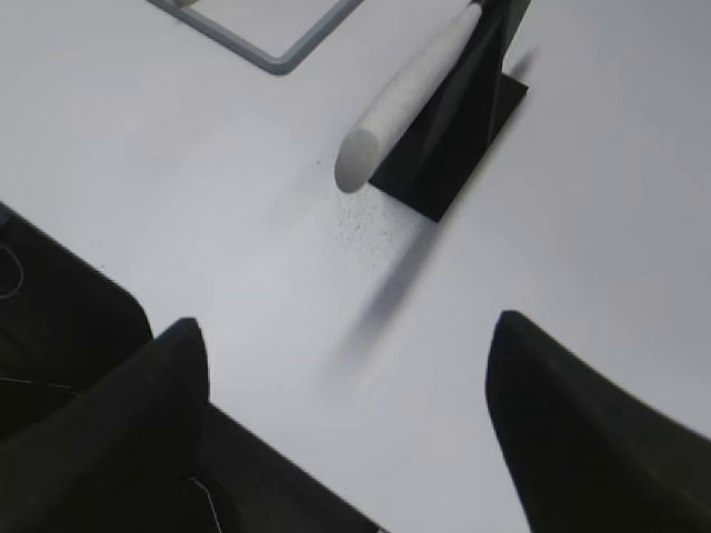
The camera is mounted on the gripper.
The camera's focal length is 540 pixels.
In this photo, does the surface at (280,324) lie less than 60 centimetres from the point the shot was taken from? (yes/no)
Yes
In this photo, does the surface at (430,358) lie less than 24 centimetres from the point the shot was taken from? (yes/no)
No
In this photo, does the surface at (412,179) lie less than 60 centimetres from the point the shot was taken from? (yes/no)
Yes
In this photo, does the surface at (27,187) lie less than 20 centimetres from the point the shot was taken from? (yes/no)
No
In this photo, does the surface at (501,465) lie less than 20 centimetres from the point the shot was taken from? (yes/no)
No
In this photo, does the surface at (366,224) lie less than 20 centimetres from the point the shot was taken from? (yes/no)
No
